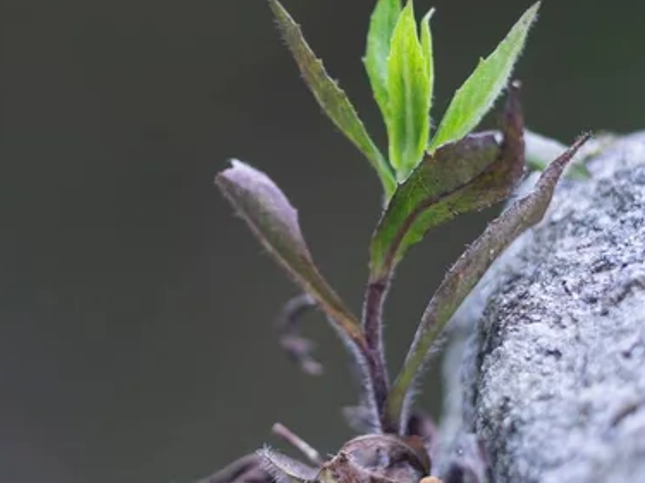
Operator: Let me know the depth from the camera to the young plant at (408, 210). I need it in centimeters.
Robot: Its depth is about 20.9 centimetres.
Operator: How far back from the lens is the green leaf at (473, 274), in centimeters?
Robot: The camera is 20.6 centimetres from the green leaf at (473, 274).
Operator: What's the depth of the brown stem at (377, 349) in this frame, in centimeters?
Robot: It's roughly 21.7 centimetres from the lens.
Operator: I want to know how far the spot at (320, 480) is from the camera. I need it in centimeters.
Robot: Approximately 20.4 centimetres.
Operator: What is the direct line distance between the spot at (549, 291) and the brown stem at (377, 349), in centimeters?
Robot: Roughly 2.4 centimetres in a straight line.
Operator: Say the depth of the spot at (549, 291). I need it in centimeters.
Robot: That's 21.0 centimetres.
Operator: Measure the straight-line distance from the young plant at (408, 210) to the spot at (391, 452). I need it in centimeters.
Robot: Somewhere around 3.2 centimetres.
